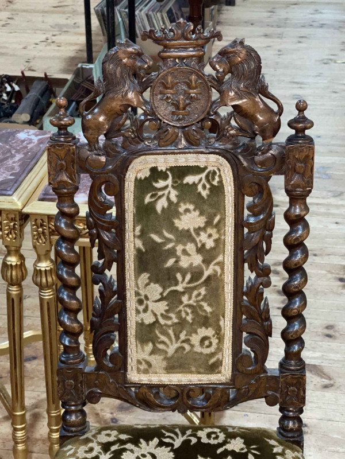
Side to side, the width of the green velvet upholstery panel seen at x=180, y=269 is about 21 centimetres.
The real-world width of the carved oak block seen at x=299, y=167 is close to 5 centimetres.
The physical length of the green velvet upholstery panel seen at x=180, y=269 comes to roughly 44 centimetres.
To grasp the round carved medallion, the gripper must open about 11 centimetres.
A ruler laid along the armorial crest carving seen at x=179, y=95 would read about 35 centimetres.
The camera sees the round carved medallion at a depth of 202 centimetres.
